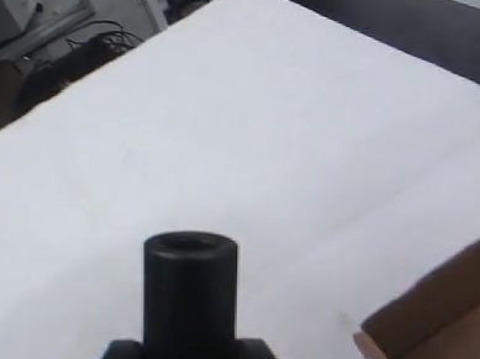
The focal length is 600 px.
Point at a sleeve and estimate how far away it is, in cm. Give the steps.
Pixel: (189, 304)
Edge pixels: (143, 330), (235, 332)
Apparent span = √((235 − 143)² + (332 − 330)²) = 92 px
Physical span ≈ 1.7 cm
Distance from the camera = focal length × physical span ÷ apparent span = 600 × 1.7 ÷ 92 = 11.1 cm
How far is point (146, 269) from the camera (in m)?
0.11
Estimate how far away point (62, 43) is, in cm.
281.6
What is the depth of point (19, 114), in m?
2.07
